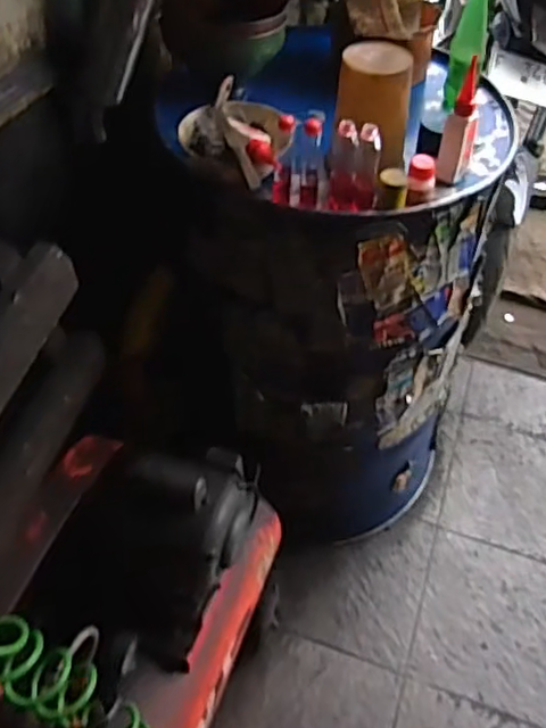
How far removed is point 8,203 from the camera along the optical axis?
3.011ft

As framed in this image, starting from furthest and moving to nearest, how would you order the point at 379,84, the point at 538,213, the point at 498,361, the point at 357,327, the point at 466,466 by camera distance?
the point at 538,213, the point at 498,361, the point at 466,466, the point at 357,327, the point at 379,84

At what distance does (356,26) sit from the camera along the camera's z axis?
3.358 ft

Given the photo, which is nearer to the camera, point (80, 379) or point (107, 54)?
point (107, 54)

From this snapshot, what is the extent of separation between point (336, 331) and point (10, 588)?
0.515 m

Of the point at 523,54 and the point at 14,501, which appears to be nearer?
the point at 14,501

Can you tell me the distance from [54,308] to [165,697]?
618 mm

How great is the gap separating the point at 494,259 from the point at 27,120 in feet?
3.167

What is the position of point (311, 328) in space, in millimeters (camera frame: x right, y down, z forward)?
(58, -60, 1052)

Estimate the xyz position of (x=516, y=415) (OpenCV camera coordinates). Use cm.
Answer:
(58.2, 11.0, 170.4)

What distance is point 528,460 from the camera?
162.5cm

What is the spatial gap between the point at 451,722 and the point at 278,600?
347 millimetres

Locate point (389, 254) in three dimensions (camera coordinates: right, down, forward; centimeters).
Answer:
(16.0, -15.3, 95.0)

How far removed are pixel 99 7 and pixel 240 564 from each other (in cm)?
87.6

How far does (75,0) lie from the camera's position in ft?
2.926

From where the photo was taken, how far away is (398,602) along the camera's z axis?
1457mm

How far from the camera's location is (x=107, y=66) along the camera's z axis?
35.98 inches

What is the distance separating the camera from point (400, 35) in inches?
39.85

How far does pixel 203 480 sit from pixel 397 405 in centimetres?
36.9

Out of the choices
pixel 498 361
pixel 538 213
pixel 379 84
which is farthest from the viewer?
pixel 538 213

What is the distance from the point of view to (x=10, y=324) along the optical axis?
30.90 inches

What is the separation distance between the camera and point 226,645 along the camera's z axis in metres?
1.214

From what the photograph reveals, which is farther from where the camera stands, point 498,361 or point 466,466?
point 498,361
